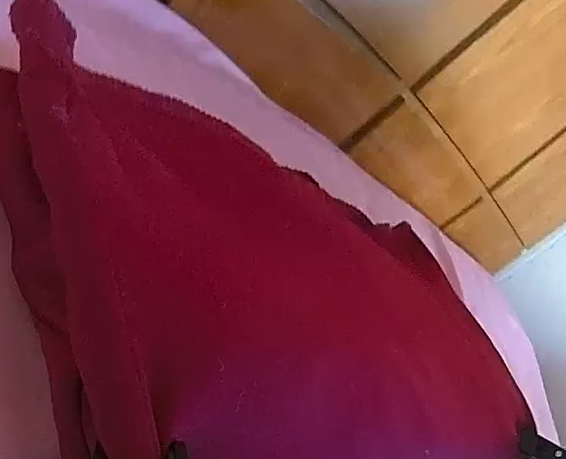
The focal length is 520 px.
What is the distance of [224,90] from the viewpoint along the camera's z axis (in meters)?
0.523

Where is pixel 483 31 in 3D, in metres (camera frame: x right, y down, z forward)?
(0.321, -0.308, 0.718)

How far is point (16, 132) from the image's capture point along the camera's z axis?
0.649 ft

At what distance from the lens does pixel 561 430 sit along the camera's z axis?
1.147 metres

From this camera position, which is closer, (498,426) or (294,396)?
(294,396)

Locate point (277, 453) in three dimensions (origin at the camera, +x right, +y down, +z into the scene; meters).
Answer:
(0.001, 0.078, 0.172)

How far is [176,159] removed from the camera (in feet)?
0.825

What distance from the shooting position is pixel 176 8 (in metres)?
0.568

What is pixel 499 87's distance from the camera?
0.812 meters

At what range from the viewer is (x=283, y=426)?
17.7 cm

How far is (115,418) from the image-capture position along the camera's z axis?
0.109m

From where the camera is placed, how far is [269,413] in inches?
6.79

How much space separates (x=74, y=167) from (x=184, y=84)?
31.5cm

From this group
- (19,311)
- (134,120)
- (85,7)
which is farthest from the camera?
(85,7)

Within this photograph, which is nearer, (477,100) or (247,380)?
(247,380)

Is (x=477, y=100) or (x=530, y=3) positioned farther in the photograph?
(x=477, y=100)

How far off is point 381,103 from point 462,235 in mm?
456

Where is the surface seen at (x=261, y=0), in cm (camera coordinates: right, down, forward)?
(-1.1, -28.2, 59.6)

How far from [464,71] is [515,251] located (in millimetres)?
625

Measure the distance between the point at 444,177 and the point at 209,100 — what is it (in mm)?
609

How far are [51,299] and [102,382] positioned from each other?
5.9 centimetres

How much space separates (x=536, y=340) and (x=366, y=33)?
92.5 centimetres

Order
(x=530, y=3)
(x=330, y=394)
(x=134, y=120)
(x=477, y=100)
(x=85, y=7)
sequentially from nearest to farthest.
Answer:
(x=330, y=394) < (x=134, y=120) < (x=85, y=7) < (x=530, y=3) < (x=477, y=100)
